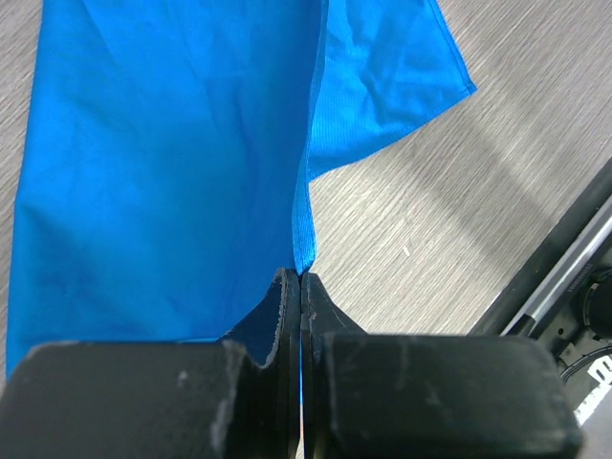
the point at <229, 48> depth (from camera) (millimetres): 247
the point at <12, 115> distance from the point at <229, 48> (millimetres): 136
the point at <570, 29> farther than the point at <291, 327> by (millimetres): 227
